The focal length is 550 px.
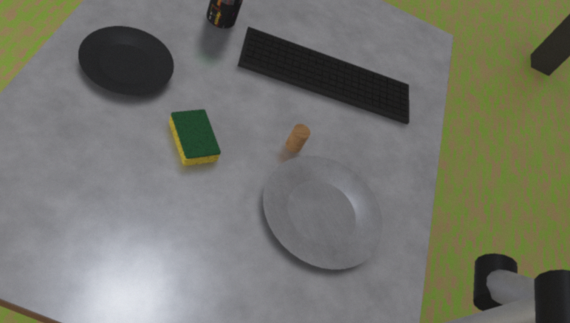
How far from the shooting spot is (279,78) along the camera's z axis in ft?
4.148

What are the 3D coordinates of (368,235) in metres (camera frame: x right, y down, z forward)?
(0.168, 0.148, 1.095)

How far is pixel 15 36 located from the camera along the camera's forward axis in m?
1.852

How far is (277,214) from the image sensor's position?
1052 mm

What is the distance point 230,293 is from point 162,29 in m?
0.627

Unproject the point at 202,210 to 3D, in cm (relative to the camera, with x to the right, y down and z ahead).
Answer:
(-15.3, 9.1, 101.8)

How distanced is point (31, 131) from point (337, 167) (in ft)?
1.962

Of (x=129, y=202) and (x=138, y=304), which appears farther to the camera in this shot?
(x=129, y=202)

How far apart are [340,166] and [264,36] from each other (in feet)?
1.248

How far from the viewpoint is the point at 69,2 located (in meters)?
2.014

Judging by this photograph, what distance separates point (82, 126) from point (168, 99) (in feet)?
0.603

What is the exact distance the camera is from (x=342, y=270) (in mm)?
1044

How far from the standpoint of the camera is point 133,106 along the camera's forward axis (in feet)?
3.595

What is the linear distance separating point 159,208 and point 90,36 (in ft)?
1.347

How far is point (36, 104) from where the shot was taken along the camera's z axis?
1.027m

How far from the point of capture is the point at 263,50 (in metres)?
1.285

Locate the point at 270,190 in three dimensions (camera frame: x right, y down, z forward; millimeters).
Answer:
(-28, 57, 1075)

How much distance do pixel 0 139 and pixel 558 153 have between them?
2.313m

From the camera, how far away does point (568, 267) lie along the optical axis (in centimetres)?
210.3
